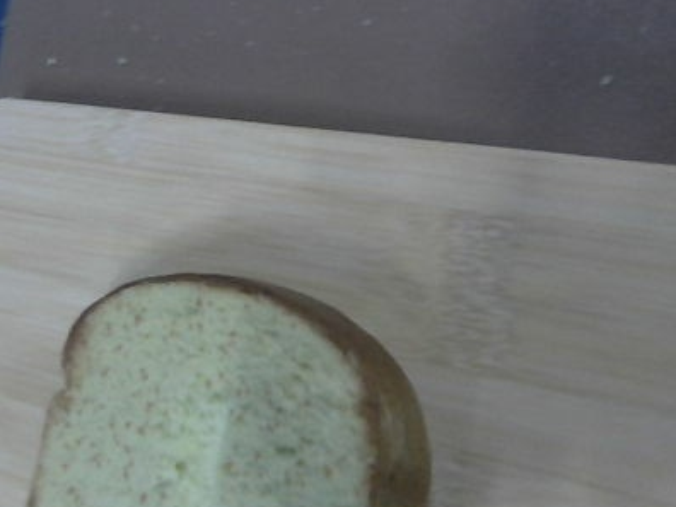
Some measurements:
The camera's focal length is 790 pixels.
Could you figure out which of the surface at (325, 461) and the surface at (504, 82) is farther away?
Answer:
surface at (504, 82)
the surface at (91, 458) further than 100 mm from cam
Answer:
yep
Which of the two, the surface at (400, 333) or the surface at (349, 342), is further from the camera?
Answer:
surface at (400, 333)
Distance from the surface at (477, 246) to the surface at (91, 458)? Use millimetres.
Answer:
103
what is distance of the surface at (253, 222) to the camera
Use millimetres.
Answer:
214
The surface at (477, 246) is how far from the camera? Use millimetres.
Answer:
193
